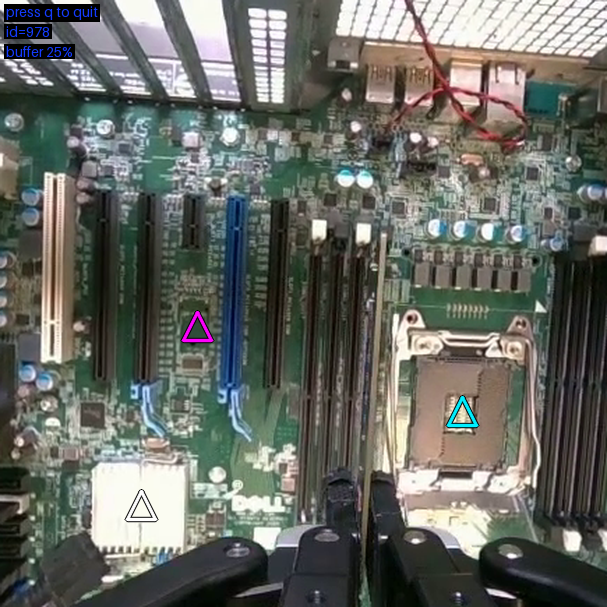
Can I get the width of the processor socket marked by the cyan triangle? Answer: About 1.9 inches
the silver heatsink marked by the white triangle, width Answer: About 1.7 inches
